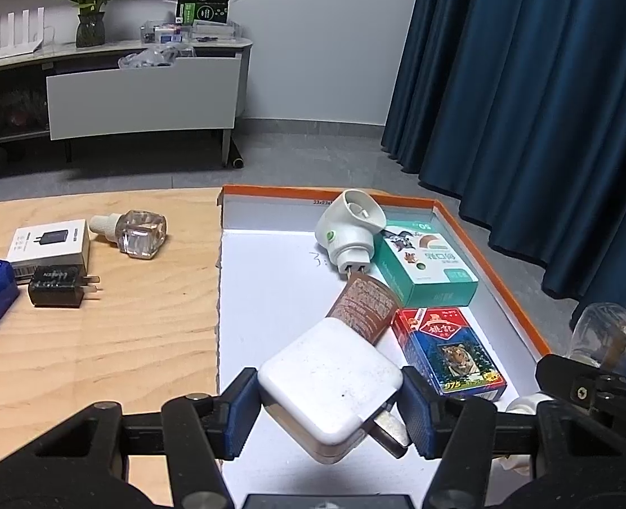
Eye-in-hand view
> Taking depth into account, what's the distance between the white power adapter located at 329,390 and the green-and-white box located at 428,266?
25.0 cm
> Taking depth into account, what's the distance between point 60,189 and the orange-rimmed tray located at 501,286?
136.6 cm
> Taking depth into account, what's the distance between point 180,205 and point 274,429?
29.7 cm
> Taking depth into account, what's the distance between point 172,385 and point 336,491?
12.7 cm
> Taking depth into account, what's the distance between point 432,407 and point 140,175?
143.6 cm
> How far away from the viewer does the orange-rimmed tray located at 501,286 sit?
33.1 cm
